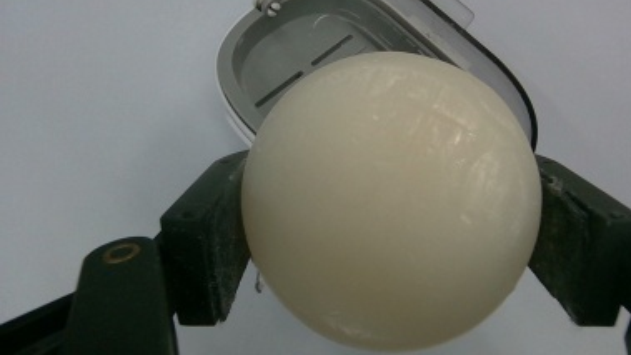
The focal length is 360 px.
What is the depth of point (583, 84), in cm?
19.0
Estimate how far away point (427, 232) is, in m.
0.071
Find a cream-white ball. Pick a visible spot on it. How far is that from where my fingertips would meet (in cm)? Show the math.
Where the fingertips would meet: at (381, 175), depth ≈ 11.2 cm
Cream-white ball: at (393, 192), depth ≈ 7.2 cm
Forward = object depth - fingertip depth = 7.2 - 11.2 = -4.0 cm
Right of the fingertips ≈ -0.1 cm
Down from the fingertips ≈ 0.1 cm
Total distance = √(forward² + right² + down²) = √((-4.0)² + (-0.1)² + 0.1²) = 4.0 cm
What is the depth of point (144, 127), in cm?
19.4
